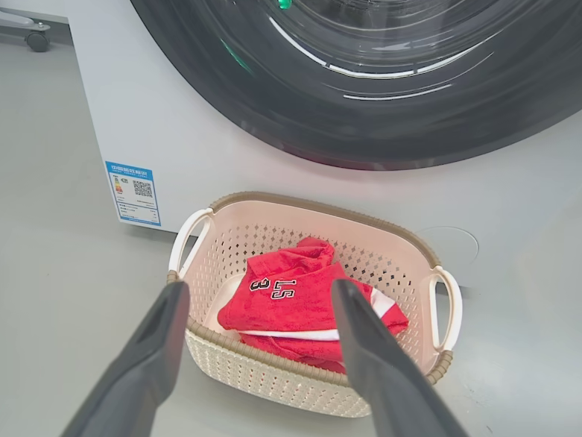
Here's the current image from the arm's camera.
| the surface at (353, 97) camera distance | 14.3 inches. |
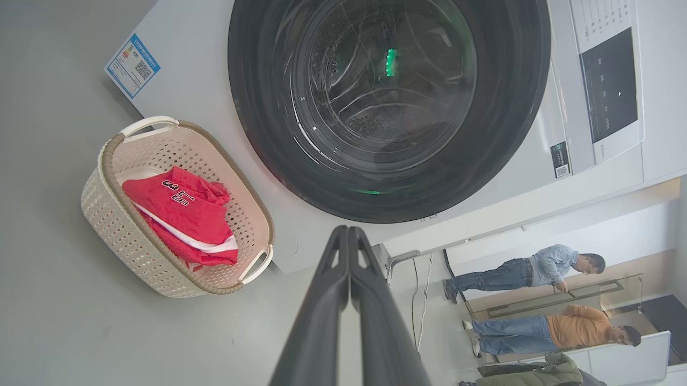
| the surface at (423, 124) camera distance | 18.3 inches. |
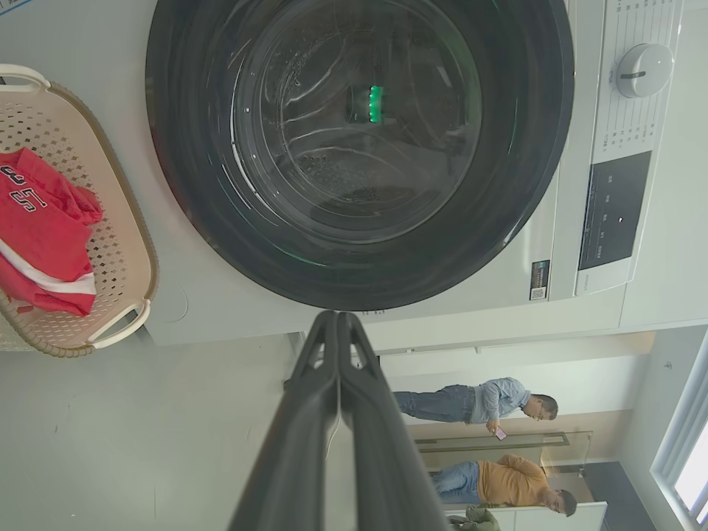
| the surface at (335, 185) camera distance | 20.0 inches. |
